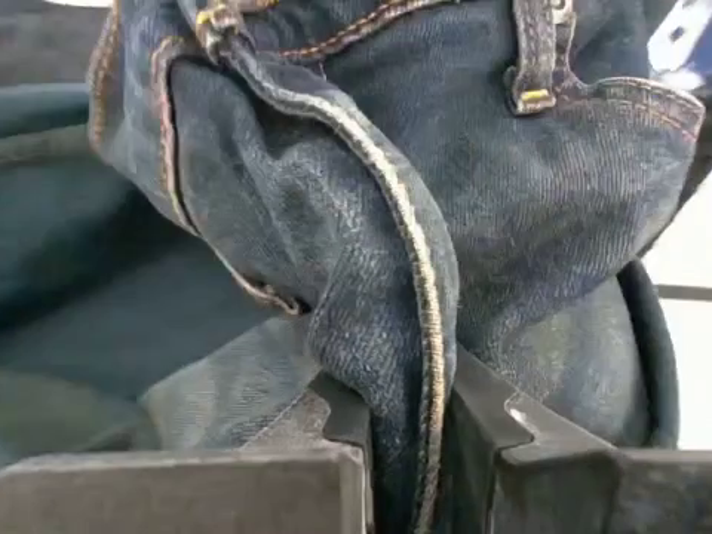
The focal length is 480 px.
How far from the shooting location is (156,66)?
0.378 feet

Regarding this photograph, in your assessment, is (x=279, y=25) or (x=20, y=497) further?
(x=279, y=25)

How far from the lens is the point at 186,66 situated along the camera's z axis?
0.371 feet

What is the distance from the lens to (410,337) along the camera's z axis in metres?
0.08

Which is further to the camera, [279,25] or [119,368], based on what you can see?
[119,368]

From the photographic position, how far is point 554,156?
0.392 ft

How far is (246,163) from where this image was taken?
0.349 ft

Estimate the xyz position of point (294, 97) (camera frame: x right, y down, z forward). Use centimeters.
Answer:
(-1.3, -3.6, 10.1)

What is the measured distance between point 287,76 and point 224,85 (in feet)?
0.05

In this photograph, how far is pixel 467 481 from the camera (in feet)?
0.22

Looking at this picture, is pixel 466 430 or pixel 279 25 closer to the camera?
pixel 466 430

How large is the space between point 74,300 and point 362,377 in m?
0.23

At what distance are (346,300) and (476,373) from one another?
2.5cm

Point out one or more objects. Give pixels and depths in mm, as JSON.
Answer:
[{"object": "jeans", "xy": [499, 223], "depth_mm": 115}]

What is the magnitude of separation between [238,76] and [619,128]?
0.10 meters

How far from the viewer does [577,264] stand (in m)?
0.12

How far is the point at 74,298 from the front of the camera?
0.25 m

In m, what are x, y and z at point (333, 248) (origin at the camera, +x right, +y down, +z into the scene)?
(-0.004, -0.003, 0.090)
